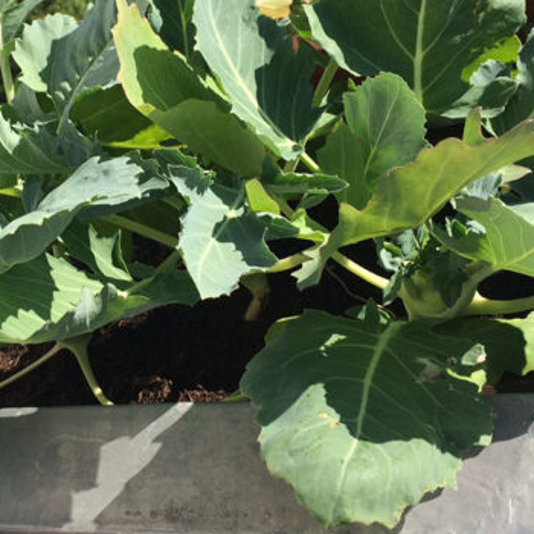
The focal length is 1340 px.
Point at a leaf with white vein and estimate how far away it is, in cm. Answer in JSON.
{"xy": [366, 412], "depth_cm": 81.9}
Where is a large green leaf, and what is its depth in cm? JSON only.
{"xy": [2, 238], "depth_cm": 81.1}
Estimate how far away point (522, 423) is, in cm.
80.6
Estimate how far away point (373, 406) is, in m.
0.826
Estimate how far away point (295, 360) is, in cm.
85.6
